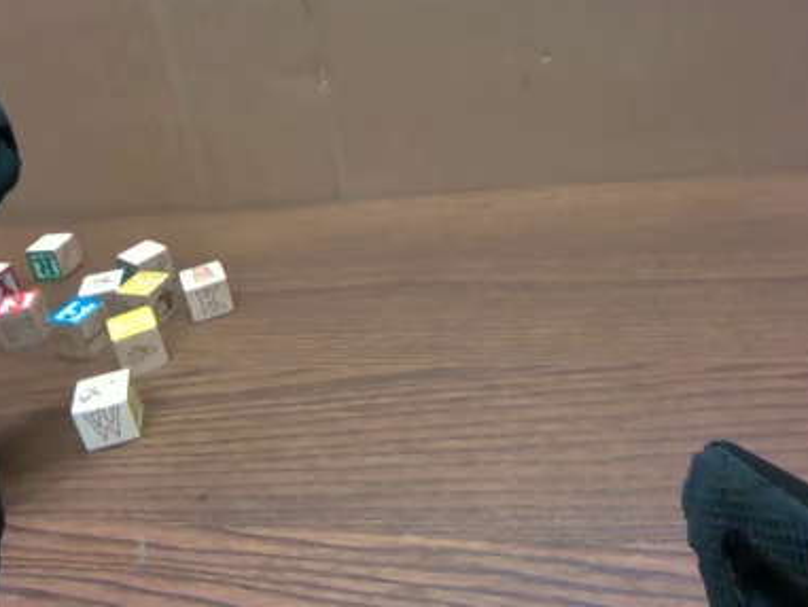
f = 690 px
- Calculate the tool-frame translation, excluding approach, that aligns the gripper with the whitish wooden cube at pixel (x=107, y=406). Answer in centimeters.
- 14.1 centimeters to the left, 17.9 centimeters down
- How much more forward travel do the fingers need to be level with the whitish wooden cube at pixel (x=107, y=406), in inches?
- 9.1 inches
